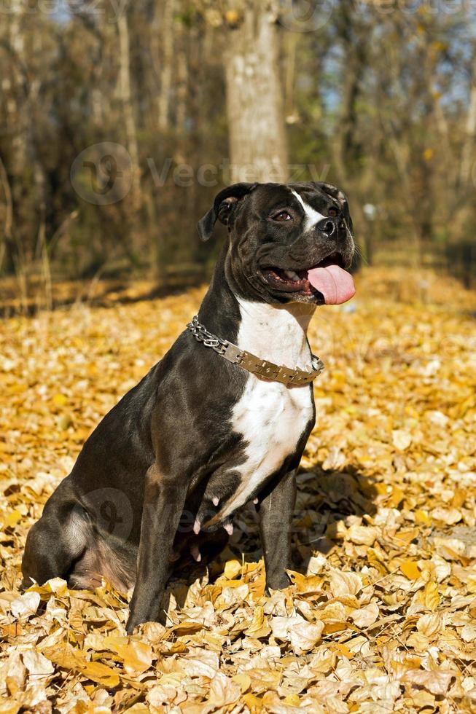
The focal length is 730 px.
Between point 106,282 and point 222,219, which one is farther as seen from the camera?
point 106,282

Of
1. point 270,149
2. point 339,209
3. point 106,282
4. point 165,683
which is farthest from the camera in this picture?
point 106,282

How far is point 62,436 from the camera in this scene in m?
4.84

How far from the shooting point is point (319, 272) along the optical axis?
8.90 feet

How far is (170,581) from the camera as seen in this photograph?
10.5ft

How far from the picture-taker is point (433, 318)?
9586mm

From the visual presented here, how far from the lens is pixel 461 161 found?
827 inches

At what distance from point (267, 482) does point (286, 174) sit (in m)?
6.47

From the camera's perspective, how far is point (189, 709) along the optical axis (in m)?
2.22

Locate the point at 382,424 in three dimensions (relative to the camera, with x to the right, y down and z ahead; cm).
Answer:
(98, 46, 494)

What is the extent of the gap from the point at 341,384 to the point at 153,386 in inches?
123

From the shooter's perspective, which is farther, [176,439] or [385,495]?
[385,495]

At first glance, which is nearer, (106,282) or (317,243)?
(317,243)

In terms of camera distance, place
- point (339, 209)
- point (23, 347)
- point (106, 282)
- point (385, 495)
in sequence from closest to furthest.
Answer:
point (339, 209) → point (385, 495) → point (23, 347) → point (106, 282)

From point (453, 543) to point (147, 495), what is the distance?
1595 millimetres

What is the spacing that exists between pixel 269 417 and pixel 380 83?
17086mm

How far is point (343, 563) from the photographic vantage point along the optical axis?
3342 millimetres

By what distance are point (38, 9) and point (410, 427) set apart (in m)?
14.9

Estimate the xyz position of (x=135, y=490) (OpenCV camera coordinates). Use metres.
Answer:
(-0.40, 0.52, 2.83)

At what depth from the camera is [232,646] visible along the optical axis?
8.59 ft

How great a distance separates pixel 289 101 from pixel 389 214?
11106 millimetres

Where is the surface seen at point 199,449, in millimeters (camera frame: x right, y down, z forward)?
(-137, 331, 2584)

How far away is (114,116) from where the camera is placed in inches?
749
